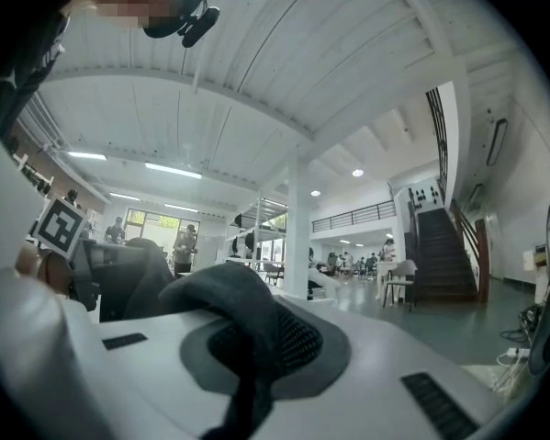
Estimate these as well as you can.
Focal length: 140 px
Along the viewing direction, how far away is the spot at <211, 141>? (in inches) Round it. Depth: 84 in.
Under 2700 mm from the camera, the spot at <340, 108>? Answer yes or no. Yes.
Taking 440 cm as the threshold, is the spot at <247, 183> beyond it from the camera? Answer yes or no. No.
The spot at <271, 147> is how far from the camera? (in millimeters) I'd say 2274 mm.
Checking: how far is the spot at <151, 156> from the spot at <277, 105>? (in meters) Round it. Just about 2.80 m.
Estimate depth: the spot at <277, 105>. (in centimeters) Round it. It's roughly 152 cm from the lens.
